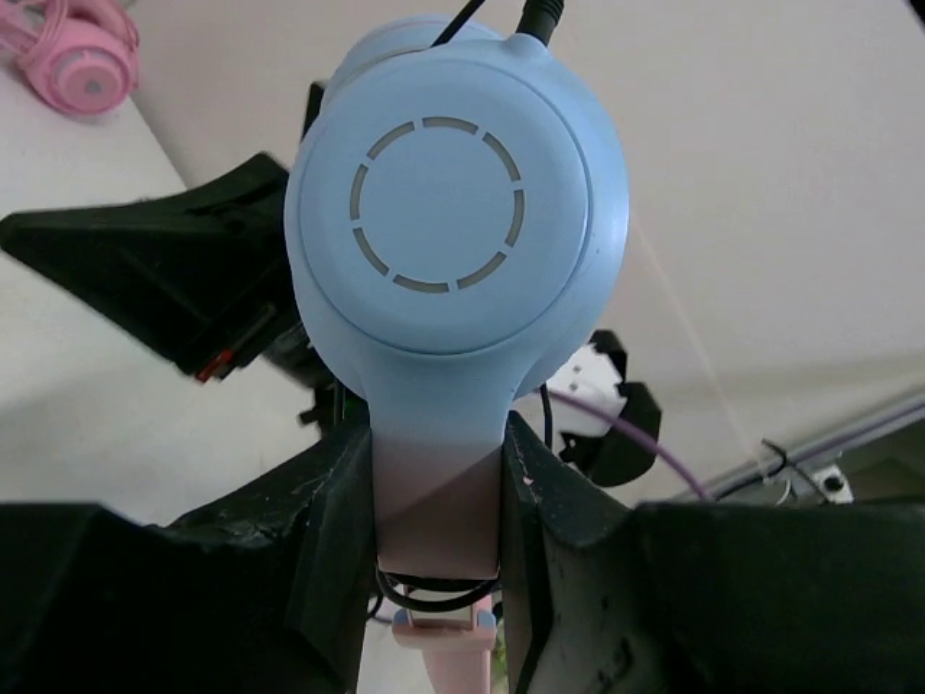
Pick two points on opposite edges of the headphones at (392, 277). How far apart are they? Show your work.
Actual span: about 6.4 cm
Edge pixels: (285, 233), (572, 351)
Apparent span = sqrt((572 - 285)^2 + (351 - 233)^2) = 310 px
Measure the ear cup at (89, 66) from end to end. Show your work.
Actual span: about 10.2 cm
Edge pixels: (56, 107), (114, 36)
Apparent span = sqrt((114 - 56)^2 + (107 - 36)^2) = 92 px
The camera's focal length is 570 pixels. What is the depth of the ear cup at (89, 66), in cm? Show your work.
Distance = focal length * actual span / apparent span = 570 * 10.2 / 92 = 63.2 cm
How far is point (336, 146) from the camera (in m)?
0.107
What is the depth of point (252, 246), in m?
0.248
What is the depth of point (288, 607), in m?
0.071
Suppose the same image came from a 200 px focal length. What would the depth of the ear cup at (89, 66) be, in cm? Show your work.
Distance = focal length * actual span / apparent span = 200 * 10.2 / 92 = 22.2 cm
